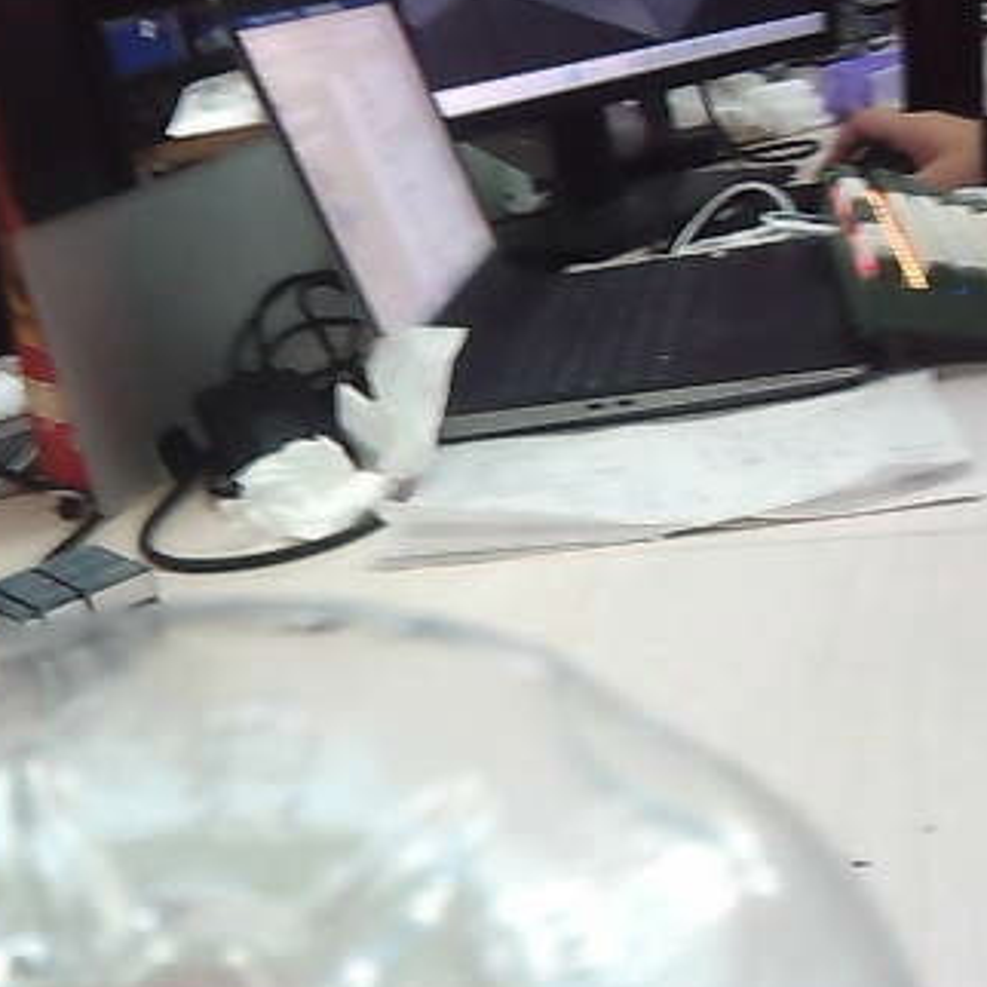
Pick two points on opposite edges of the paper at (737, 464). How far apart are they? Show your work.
Real span ≈ 27.0 cm
Opposite edges: (384, 513), (961, 433)
Span in pixels = sqrt((961 - 384)^2 + (513 - 433)^2) = 583 px
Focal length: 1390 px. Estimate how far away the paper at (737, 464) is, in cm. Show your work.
Distance = focal length * real span / span in pixels = 1390 * 27.0 / 583 = 64.4 cm
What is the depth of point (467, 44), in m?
1.08
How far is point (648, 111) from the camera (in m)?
1.45
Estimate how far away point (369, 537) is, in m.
0.69
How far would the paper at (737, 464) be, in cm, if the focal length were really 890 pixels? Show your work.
Distance = focal length * real span / span in pixels = 890 * 27.0 / 583 = 41.2 cm
